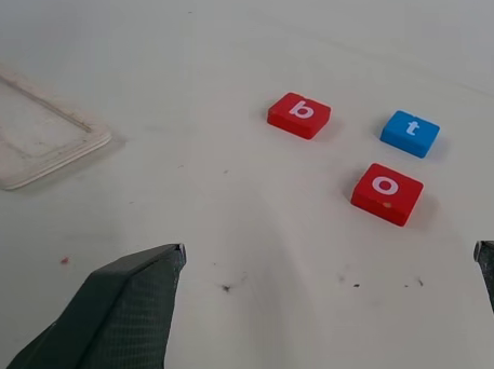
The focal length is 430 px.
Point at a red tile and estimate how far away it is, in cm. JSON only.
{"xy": [388, 194], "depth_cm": 22.5}
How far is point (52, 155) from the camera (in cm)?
22.0
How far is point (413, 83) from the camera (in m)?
0.337
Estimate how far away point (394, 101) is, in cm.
31.4
